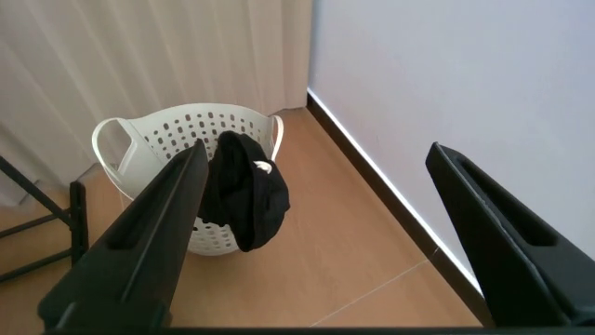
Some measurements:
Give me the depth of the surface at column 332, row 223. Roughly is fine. 40 inches
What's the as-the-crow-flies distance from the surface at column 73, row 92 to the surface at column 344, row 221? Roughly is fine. 36 inches
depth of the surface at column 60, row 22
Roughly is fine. 29 inches
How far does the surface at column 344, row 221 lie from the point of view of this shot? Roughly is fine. 40 inches
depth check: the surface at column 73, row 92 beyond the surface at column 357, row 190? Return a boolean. False
